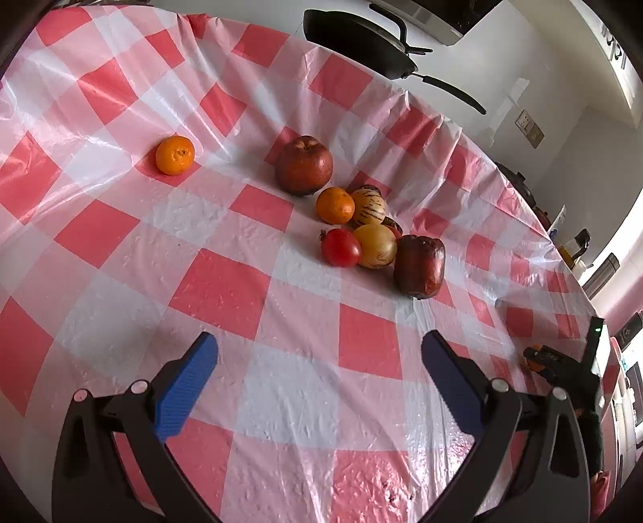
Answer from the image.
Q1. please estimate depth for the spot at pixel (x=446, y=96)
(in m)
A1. 0.663 meters or so.

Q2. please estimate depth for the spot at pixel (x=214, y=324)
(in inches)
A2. 5.3 inches or so.

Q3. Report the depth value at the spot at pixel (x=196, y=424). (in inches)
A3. I'd estimate 3.6 inches.

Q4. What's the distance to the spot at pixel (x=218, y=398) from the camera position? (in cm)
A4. That's 10.6 centimeters.

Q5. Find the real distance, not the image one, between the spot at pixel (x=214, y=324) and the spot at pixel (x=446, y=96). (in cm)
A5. Estimated: 98.6 centimeters.

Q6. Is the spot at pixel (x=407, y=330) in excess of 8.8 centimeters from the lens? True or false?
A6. True

